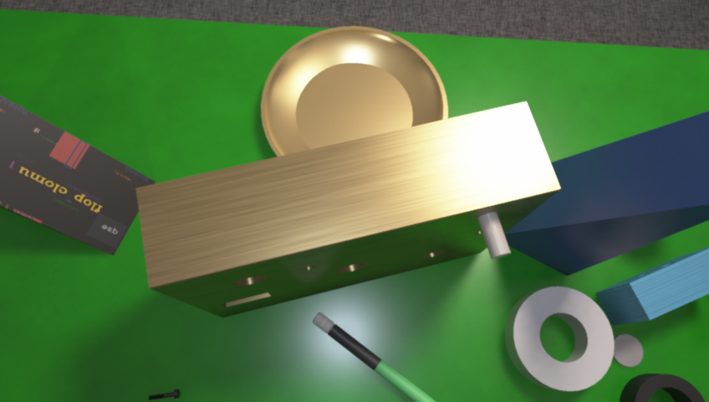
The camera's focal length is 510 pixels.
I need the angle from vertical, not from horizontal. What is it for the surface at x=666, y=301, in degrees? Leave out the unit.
90

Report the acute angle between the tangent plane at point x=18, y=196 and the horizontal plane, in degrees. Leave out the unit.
40

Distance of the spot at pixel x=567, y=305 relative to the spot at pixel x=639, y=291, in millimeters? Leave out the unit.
44

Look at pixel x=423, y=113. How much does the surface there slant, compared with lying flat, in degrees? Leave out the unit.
25

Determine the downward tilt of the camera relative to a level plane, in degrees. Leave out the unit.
72

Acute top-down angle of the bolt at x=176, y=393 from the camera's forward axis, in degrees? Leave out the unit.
77

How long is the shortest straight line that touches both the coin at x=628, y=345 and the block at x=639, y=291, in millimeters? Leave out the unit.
7

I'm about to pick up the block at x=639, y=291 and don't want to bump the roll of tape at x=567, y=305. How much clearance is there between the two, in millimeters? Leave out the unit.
11

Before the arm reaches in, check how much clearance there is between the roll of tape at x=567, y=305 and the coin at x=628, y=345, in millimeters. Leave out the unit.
7

